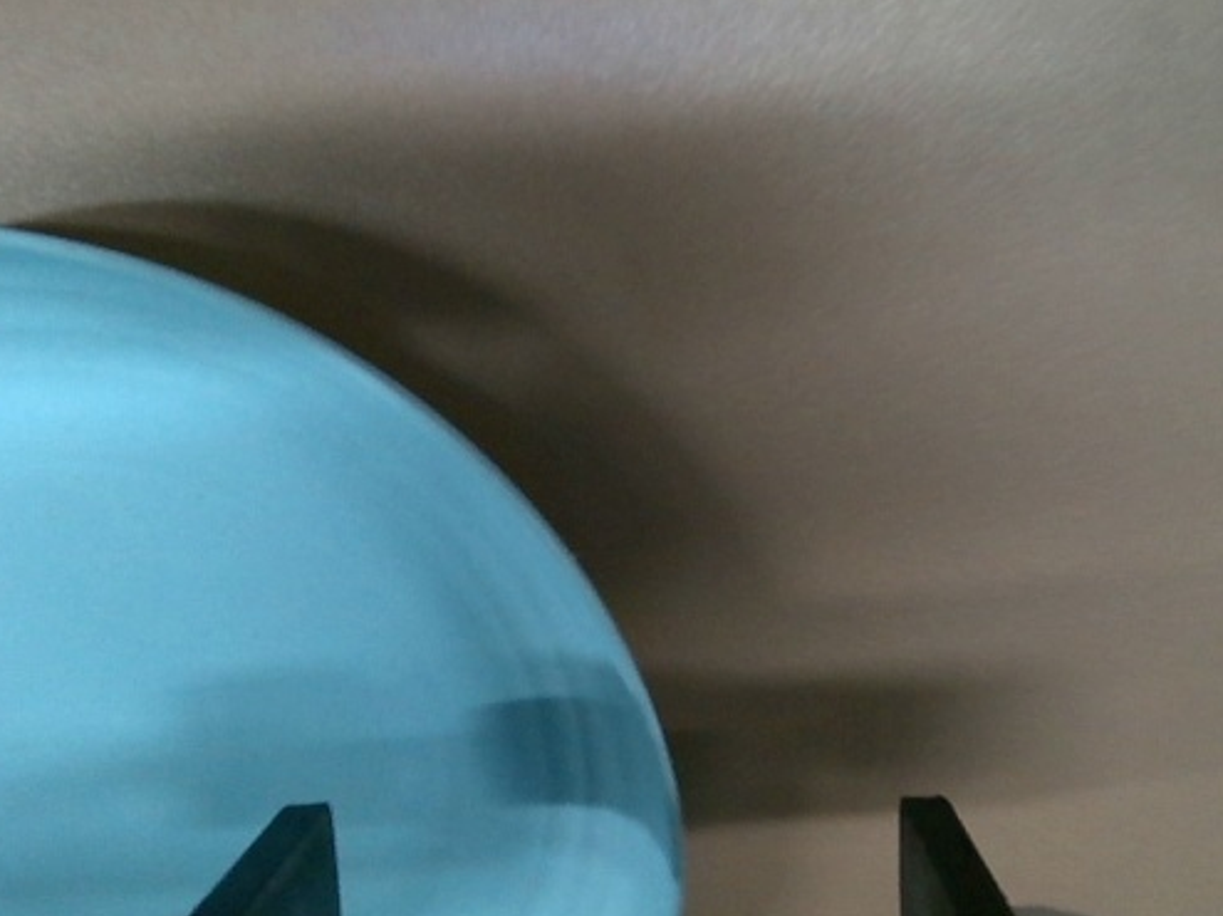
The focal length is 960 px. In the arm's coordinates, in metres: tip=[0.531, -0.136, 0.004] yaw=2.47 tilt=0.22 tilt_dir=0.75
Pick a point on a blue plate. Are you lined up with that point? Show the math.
Blue plate: at (209, 607)
Where the gripper would land: (623, 799)
Offset right in the image ≈ -0.070 m
Offset up in the image ≈ 0.035 m
Image right, in the arm's axes = (cos(yaw), sin(yaw)) = (cos(2.47), sin(2.47)) = (-0.783, 0.622)
Image up, in the arm's axes = (-sin(yaw), cos(yaw)) = (-0.622, -0.783)
Move = offset right · image right + offset up · image up = -0.070 · (-0.783, 0.622) + 0.035 · (-0.622, -0.783) = (0.033, -0.071) m
Goal = tip + move = (0.531, -0.136) + (0.033, -0.071) = (0.564, -0.207) m
Distance to move = √(0.033² + (-0.071)²) = 0.078 m
Lined up (within 0.02 m)? 0.078 ≥ 0.02, so no
